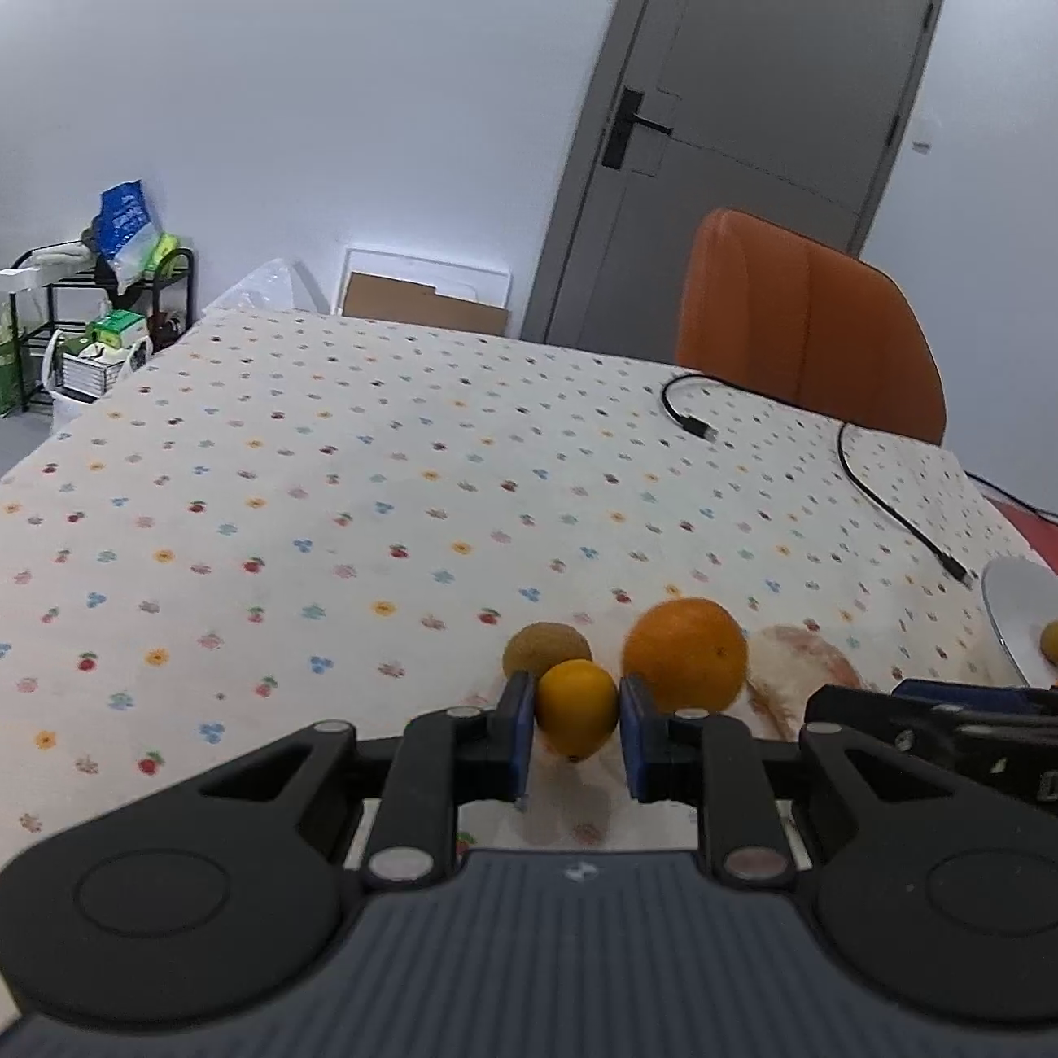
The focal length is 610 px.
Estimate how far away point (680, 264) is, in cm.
153.8
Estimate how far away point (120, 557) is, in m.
0.18
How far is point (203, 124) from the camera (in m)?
1.11
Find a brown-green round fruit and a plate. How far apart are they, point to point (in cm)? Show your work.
Brown-green round fruit: at (543, 644), depth: about 18.2 cm
Plate: at (1026, 596), depth: about 29.7 cm
Gap in the image plane: about 28.5 cm
Depth gap = 29.7 - 18.2 = 11.5 cm
Total distance = sqrt(gap in the image plane^2 + depth gap^2) = sqrt(28.5^2 + 11.5^2) = 30.7 cm
